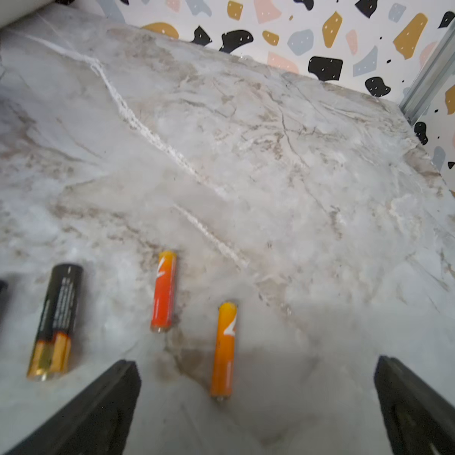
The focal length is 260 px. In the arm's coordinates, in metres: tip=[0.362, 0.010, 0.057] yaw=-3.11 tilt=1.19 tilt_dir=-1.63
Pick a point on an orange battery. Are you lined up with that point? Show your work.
Orange battery: at (222, 378)
Going straight down, the gripper lands at: (238, 395)
Gap right in the picture ≈ -0.010 m
Gap up in the picture ≈ 0.005 m
Picture right, in the arm's axes = (cos(yaw), sin(yaw)) = (cos(-3.11), sin(-3.11)) = (-1.000, -0.032)
Picture up, in the arm's axes = (-sin(yaw), cos(yaw)) = (0.032, -1.000)
Move = gap right × picture right + gap up × picture up = -0.010 × (-1.000, -0.032) + 0.005 × (0.032, -1.000) = (0.010, -0.005) m
Target = tip + move = (0.362, 0.010) + (0.010, -0.005) = (0.372, 0.005) m
Distance to move = √(0.010² + (-0.005)²) = 0.011 m
Lined up (within 0.02 m)? 0.011 < 0.02, so yes
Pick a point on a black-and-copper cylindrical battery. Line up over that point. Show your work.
Black-and-copper cylindrical battery: at (50, 354)
Going straight down, the gripper lands at: (238, 395)
Gap right in the picture ≈ -0.086 m
Gap up in the picture ≈ 0.009 m
Picture right, in the arm's axes = (cos(yaw), sin(yaw)) = (cos(-3.11), sin(-3.11)) = (-1.000, -0.032)
Picture up, in the arm's axes = (-sin(yaw), cos(yaw)) = (0.032, -1.000)
Move = gap right × picture right + gap up × picture up = -0.086 × (-1.000, -0.032) + 0.009 × (0.032, -1.000) = (0.086, -0.006) m
Target = tip + move = (0.362, 0.010) + (0.086, -0.006) = (0.448, 0.004) m
Distance to move = √(0.086² + (-0.006)²) = 0.086 m
Lined up before moving (within 0.02 m)? 0.086 ≥ 0.02, so no
